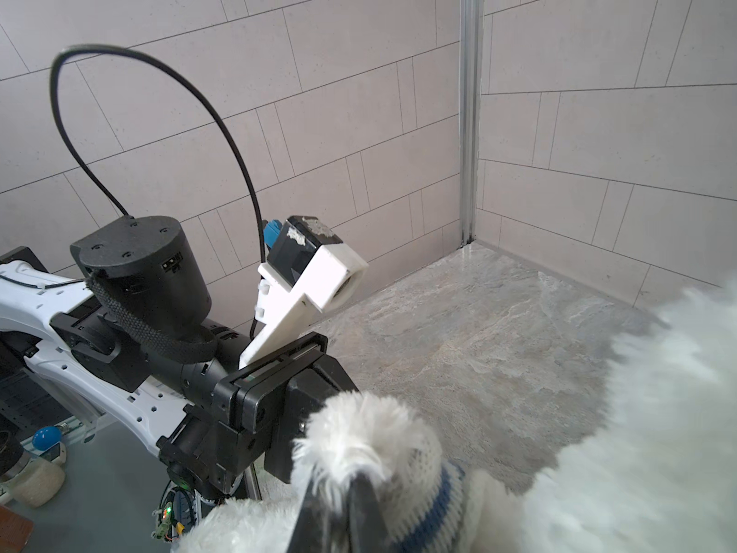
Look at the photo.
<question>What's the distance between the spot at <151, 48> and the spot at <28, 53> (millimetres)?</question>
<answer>The distance is about 159mm.</answer>
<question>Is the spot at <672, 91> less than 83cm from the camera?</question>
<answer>Yes.</answer>
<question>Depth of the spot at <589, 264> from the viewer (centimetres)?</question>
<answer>Roughly 69.4cm from the viewpoint.</answer>
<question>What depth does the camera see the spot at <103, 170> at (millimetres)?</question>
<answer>488mm, roughly.</answer>
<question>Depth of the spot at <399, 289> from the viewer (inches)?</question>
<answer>It's roughly 30.7in from the lens.</answer>
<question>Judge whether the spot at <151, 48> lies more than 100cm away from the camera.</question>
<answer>No.</answer>
